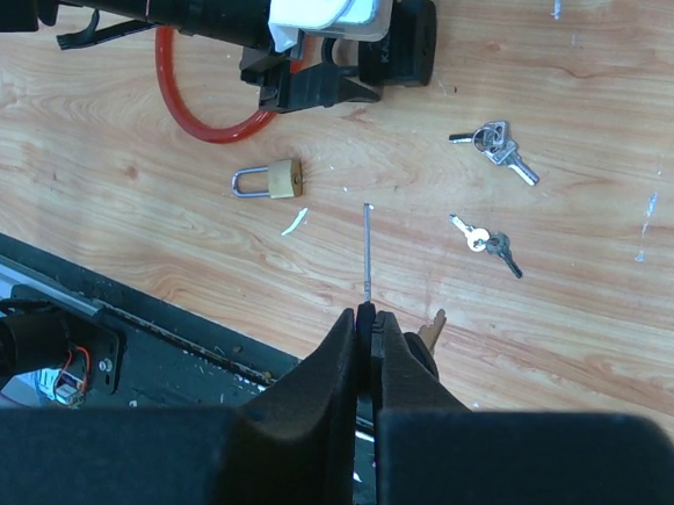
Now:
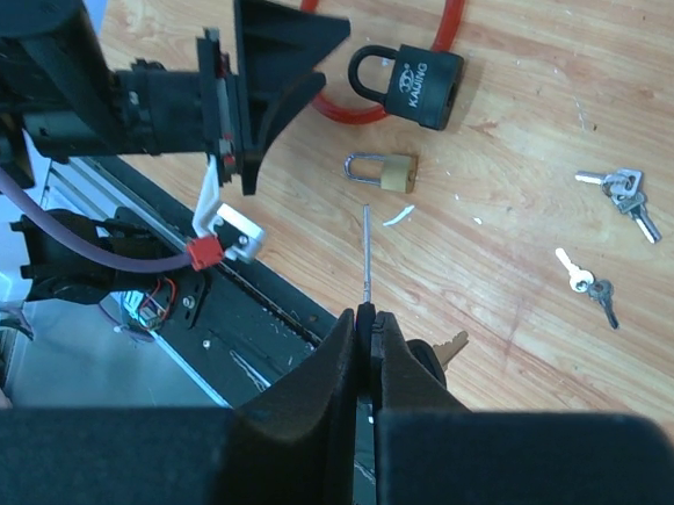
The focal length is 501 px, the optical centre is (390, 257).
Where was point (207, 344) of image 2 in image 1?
[134, 404]
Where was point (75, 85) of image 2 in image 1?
moved
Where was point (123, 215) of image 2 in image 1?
[20, 293]
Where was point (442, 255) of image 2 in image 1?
[344, 250]
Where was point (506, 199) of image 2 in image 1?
[391, 178]
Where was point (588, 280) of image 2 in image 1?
[484, 237]
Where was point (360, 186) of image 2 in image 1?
[251, 201]
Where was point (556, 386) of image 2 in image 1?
[480, 349]
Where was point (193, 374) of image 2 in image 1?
hidden
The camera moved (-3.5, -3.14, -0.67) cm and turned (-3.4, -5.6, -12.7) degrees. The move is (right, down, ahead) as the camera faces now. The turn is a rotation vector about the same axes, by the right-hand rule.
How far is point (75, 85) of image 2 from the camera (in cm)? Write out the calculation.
In image 1: it moved, so can't triangulate
Estimated depth ≈ 27.6 cm
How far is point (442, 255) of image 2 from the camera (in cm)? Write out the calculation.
In image 1: (344, 250)
Lens distortion: small
Without the rotation = (344, 250) rotated by (3.4, 5.6, 12.7) degrees = (399, 216)
Parallax in x = 399 − 442 = -43 px
Pixels from centre = 399 − 390 = 9 px
Depth = (focal length × move right − pixels from centre × move ahead) ÷ parallax = (501 × (-3.5) − 9 × (-0.67)) ÷ (-43) = (-1753.5 − (-6.03)) ÷ (-43) = -1747.47 ÷ (-43) = 40.6 cm
